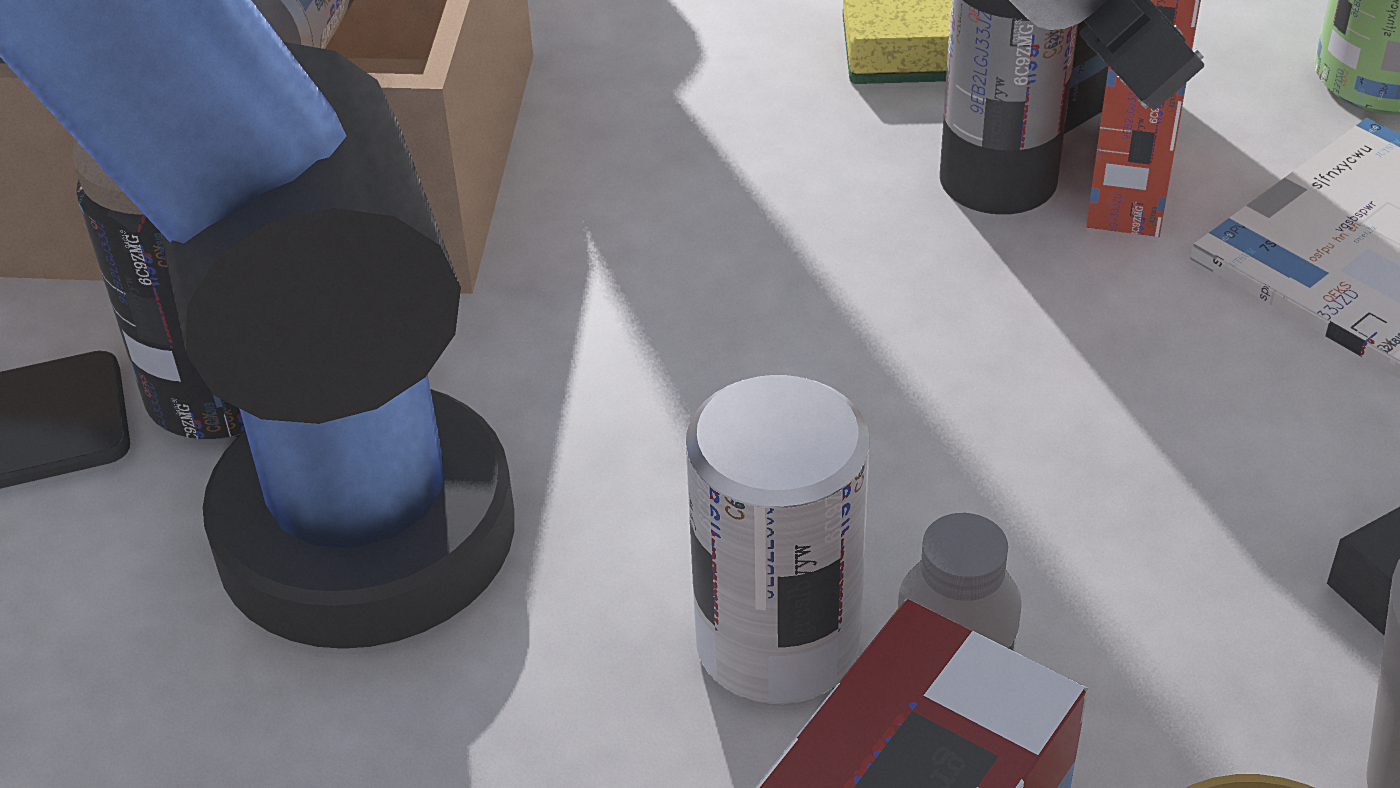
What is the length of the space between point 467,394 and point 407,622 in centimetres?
14.5

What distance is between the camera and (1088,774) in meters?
0.73

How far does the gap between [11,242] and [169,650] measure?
0.26m

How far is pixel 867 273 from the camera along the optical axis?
94.5 centimetres

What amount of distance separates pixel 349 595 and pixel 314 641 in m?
0.03

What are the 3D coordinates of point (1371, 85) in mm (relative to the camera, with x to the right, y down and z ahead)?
(347, -160, 1009)

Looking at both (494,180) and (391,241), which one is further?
(494,180)

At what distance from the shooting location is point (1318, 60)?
3.402 ft

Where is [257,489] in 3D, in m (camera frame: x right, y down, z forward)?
(-0.183, 0.039, 0.806)

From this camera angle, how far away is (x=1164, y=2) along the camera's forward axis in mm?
867

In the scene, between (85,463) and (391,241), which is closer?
(391,241)

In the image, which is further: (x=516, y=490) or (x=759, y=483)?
(x=516, y=490)

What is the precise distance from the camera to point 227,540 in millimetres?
786

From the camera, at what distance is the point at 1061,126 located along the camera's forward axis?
95.4 centimetres

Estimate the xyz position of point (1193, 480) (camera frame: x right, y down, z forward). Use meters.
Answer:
(0.213, 0.037, 0.841)

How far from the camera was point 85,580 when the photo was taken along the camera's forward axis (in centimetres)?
82.0

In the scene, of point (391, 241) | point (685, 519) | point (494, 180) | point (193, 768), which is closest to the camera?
point (391, 241)

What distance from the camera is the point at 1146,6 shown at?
28.16 inches

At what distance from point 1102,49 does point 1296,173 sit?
29.6cm

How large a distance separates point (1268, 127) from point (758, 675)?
458mm

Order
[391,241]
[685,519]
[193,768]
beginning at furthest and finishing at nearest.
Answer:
[685,519] > [193,768] > [391,241]

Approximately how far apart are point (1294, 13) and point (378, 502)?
2.026 ft

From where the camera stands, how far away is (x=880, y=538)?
32.40 inches
